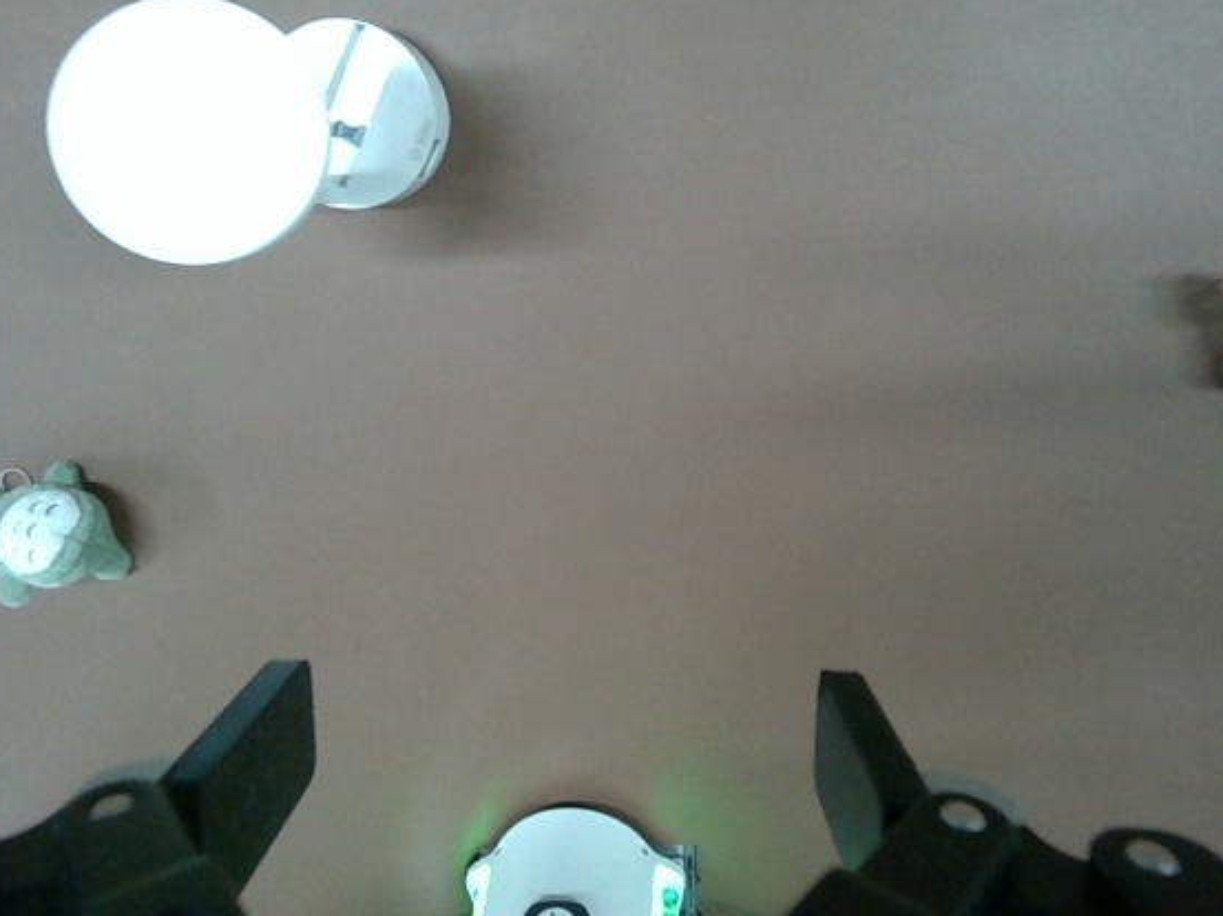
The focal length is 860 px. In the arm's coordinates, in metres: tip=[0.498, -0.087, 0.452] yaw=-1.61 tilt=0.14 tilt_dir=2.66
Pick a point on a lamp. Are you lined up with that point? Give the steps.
Lamp: at (202, 125)
Spot straight below the gripper: (643, 344)
Gap right in the picture ≈ -0.183 m
Gap up in the picture ≈ 0.134 m
Picture right, in the arm's axes = (cos(yaw), sin(yaw)) = (cos(-1.61), sin(-1.61)) = (-0.039, -0.999)
Picture up, in the arm's axes = (-sin(yaw), cos(yaw)) = (0.999, -0.039)
Move = gap right × picture right + gap up × picture up = -0.183 × (-0.039, -0.999) + 0.134 × (0.999, -0.039) = (0.141, 0.178) m
Target = tip + move = (0.498, -0.087) + (0.141, 0.178) = (0.639, 0.091) m
Distance to move = √(0.141² + 0.178²) = 0.227 m
Lined up (within 0.02 m)? 0.227 ≥ 0.02, so no
